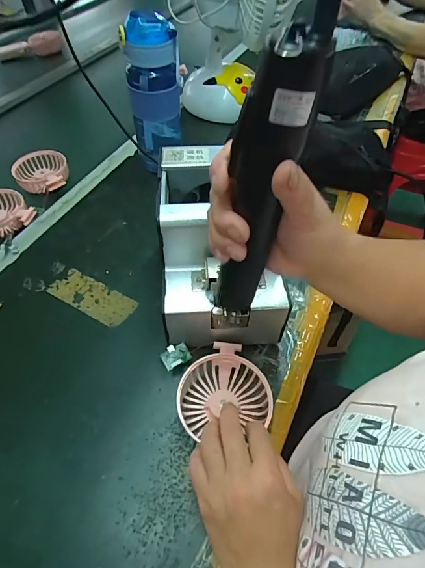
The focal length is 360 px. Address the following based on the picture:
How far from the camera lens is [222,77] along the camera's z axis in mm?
651

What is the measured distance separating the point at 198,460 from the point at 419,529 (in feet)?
0.531

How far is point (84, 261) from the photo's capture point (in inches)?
18.84

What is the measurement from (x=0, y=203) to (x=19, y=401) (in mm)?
335

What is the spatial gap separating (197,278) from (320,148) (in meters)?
0.305

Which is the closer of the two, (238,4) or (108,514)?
(108,514)

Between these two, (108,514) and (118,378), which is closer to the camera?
(108,514)

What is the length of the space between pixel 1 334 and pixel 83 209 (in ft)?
0.711

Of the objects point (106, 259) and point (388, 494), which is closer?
point (388, 494)

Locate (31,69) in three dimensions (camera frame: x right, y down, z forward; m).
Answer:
(-0.507, -0.600, 0.973)

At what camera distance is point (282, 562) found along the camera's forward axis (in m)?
0.268

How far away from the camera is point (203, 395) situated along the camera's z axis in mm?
376

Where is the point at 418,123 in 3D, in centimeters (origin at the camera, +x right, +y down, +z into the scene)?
(58.9, -46.0, 102.0)

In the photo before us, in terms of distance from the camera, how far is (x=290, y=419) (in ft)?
1.218

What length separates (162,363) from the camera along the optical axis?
0.400 meters

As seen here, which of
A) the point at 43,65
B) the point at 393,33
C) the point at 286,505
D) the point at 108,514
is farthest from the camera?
the point at 43,65

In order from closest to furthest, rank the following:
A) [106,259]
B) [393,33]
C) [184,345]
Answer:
[184,345], [106,259], [393,33]

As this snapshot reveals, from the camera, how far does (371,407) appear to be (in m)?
0.274

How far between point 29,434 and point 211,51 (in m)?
0.679

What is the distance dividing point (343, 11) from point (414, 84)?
0.285 m

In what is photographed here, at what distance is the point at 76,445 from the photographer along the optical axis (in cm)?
34.9

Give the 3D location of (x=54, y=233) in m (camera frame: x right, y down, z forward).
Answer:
(-0.223, -0.072, 0.505)

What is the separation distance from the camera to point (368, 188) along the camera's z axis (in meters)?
0.563
